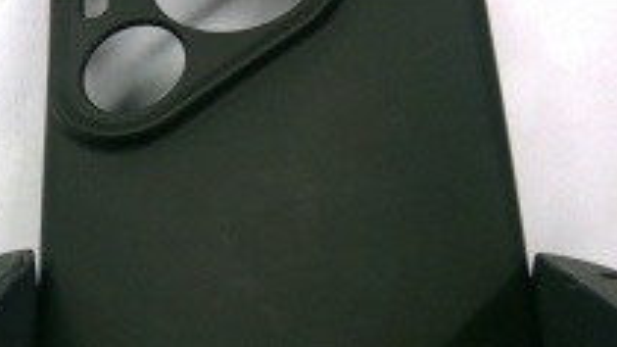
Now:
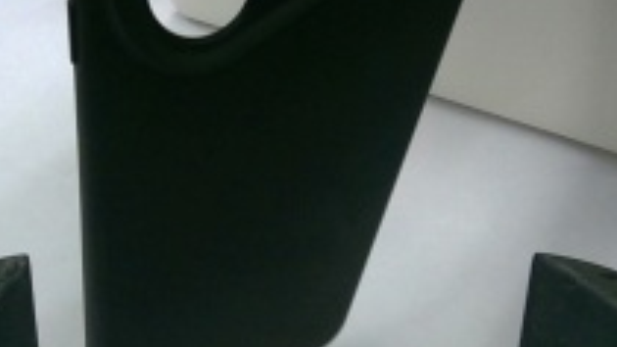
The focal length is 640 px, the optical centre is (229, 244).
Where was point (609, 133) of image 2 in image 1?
out of view
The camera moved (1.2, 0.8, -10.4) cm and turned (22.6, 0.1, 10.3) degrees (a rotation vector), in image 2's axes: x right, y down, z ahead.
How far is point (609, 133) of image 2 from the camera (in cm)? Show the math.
In image 1: out of view, so can't triangulate
Estimated depth ≈ 26.1 cm
